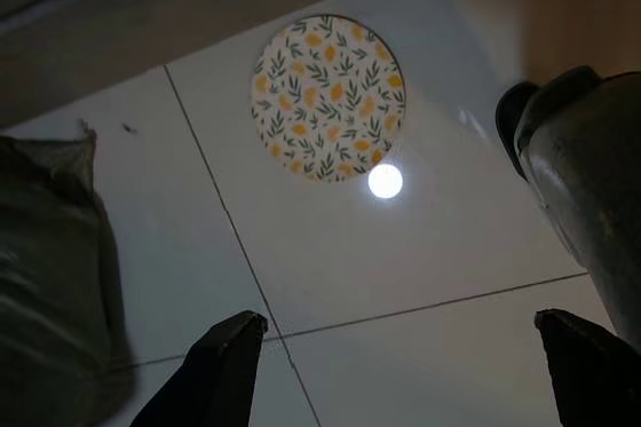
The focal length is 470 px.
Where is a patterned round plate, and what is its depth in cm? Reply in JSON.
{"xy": [326, 82], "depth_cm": 57.7}
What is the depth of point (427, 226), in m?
0.636
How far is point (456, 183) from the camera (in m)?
0.609
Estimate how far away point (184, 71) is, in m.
0.591
